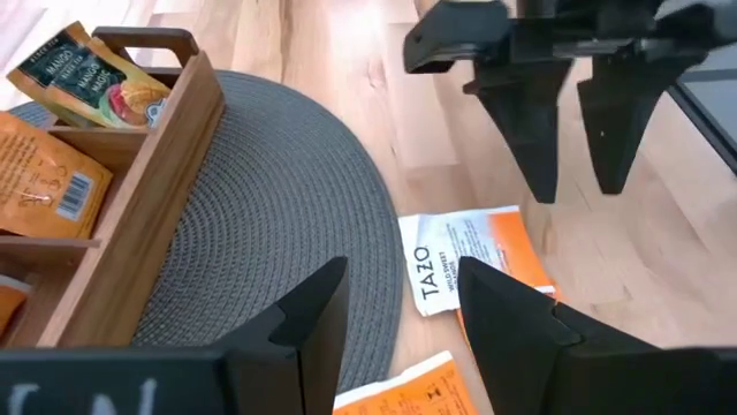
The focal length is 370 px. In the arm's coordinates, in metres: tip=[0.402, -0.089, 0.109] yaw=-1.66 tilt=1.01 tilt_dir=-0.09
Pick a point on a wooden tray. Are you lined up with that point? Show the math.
Wooden tray: at (90, 277)
Where the gripper would land if lowered vertically: (391, 375)
Offset right in the picture ≈ -0.142 m
Offset up in the picture ≈ 0.028 m
Picture right, in the arm's axes = (cos(yaw), sin(yaw)) = (cos(-1.66), sin(-1.66)) = (-0.089, -0.996)
Picture up, in the arm's axes = (-sin(yaw), cos(yaw)) = (0.996, -0.089)
Move = offset right × picture right + offset up × picture up = -0.142 × (-0.089, -0.996) + 0.028 × (0.996, -0.089) = (0.041, 0.139) m
Goal = tip + move = (0.402, -0.089) + (0.041, 0.139) = (0.443, 0.050) m
Distance to move = √(0.041² + 0.139²) = 0.145 m
Lined up (within 0.02 m)? 0.145 ≥ 0.02, so no
